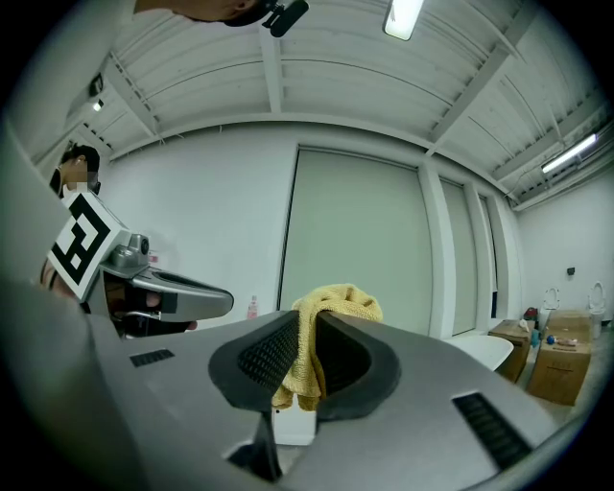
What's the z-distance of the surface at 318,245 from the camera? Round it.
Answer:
4 feet
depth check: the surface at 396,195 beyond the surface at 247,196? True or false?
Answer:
true
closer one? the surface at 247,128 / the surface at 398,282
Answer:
the surface at 398,282
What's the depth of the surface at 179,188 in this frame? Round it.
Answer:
4 feet
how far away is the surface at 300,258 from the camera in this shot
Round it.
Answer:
4 feet
